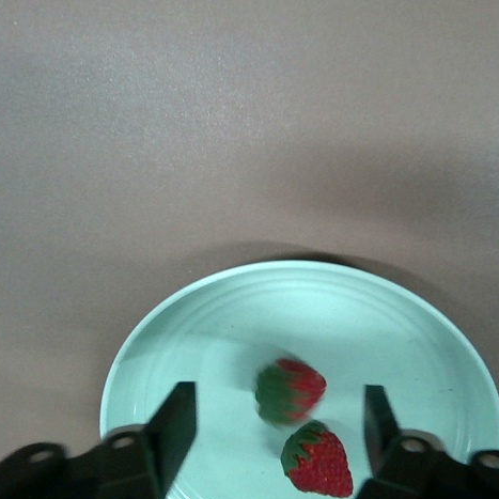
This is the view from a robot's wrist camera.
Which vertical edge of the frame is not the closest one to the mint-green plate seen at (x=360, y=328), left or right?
left

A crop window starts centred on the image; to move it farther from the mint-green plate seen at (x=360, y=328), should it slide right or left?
left

